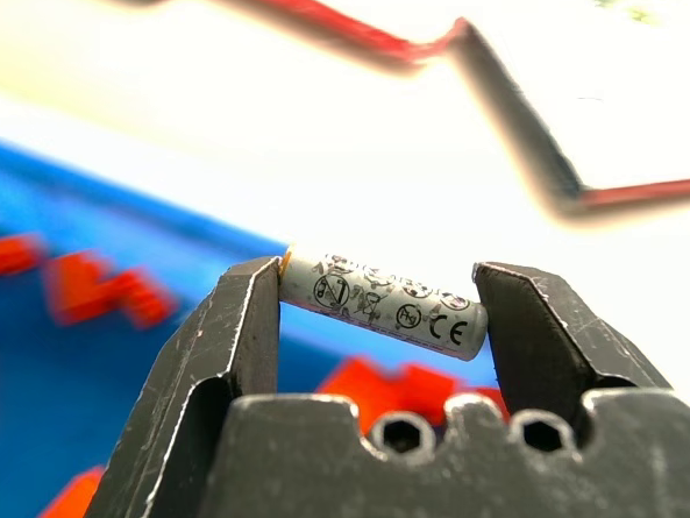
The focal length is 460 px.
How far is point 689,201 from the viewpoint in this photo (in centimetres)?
32.3

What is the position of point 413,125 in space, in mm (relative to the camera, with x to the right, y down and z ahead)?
(49, -96, 329)

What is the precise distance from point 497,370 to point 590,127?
0.967 ft

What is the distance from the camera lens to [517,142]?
334 millimetres

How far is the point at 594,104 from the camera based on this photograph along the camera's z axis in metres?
0.342

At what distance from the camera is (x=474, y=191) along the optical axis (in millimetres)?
302

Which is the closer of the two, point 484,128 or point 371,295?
point 371,295

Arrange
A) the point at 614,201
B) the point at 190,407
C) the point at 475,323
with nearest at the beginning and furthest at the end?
1. the point at 190,407
2. the point at 475,323
3. the point at 614,201

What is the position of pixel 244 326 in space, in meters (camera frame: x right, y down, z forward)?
(-0.015, 0.010, 0.070)

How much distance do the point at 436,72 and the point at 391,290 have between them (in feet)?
1.037

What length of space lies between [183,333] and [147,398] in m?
0.012

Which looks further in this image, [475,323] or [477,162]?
[477,162]

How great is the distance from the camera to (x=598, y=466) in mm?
50

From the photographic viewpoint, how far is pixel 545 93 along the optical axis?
13.32 inches

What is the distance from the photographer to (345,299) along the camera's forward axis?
10.1 centimetres

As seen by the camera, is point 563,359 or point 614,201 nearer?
point 563,359

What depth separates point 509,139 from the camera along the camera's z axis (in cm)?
33.5

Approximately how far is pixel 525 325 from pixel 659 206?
12.07 inches

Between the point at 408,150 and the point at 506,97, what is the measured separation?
0.099 m

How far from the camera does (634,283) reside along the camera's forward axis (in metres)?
0.278

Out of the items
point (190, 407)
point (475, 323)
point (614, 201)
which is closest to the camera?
point (190, 407)

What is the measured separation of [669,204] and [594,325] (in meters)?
0.319

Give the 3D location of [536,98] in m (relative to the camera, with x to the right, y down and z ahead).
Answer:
(0.140, -0.117, 0.333)
